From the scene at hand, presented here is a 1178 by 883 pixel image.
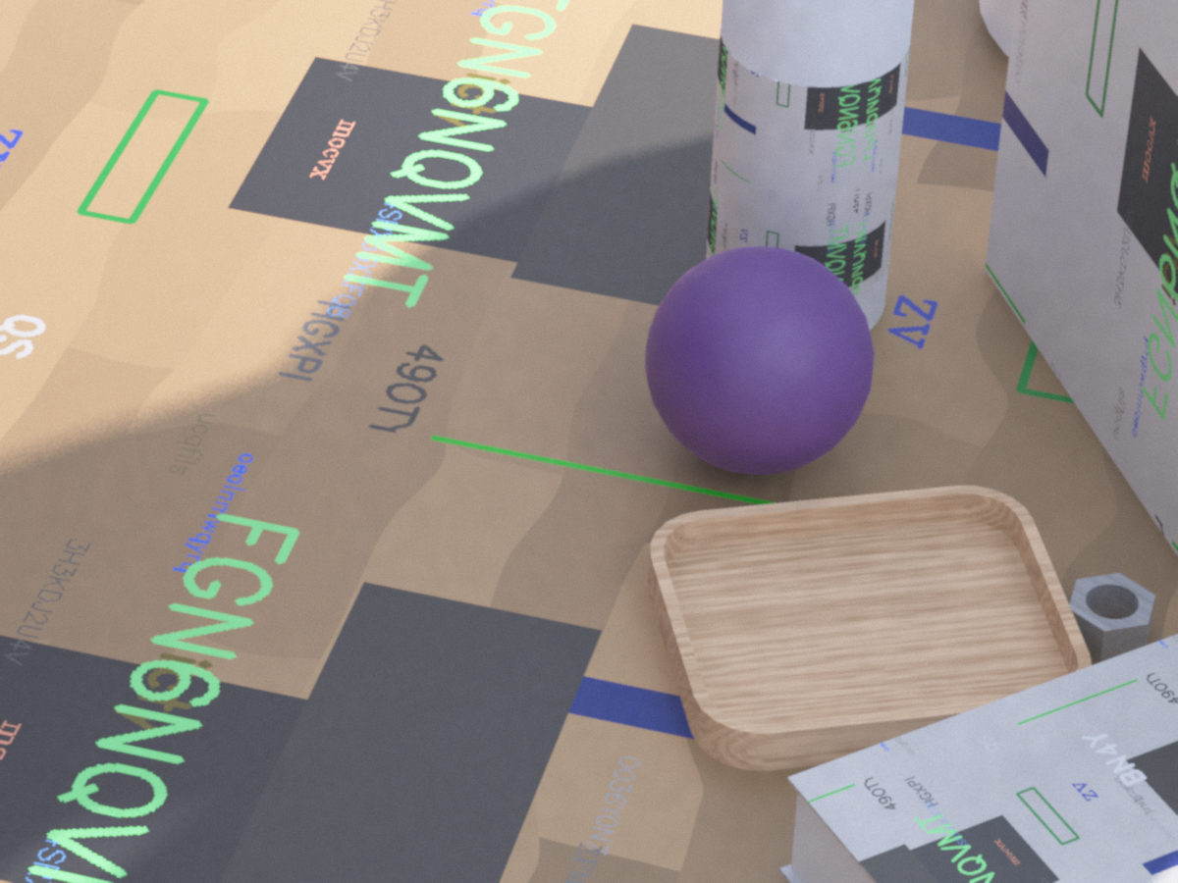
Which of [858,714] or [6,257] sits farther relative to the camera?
[6,257]

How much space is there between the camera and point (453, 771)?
98.4cm

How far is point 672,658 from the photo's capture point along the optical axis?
1.011m

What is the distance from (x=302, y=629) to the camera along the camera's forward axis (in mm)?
1021

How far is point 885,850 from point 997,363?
0.217 metres

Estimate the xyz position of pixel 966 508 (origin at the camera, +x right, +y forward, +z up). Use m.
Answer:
(0.093, 1.053, -0.017)

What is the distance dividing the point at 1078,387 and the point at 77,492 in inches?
10.05

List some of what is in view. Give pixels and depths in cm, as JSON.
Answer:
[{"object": "ball", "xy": [759, 360], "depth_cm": 103.3}]

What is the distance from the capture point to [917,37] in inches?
48.35

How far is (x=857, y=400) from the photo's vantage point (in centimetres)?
105.0

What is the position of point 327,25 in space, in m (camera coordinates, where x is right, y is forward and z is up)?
(-0.075, 1.223, 0.119)

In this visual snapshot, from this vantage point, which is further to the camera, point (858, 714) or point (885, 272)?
point (885, 272)

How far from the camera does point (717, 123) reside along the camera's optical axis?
109.0cm

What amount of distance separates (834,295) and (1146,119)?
0.087 metres

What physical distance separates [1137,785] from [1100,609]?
0.094 m

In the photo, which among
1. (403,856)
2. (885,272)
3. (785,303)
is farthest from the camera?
(885,272)

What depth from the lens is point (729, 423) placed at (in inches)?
40.92

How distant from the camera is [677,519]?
1039mm
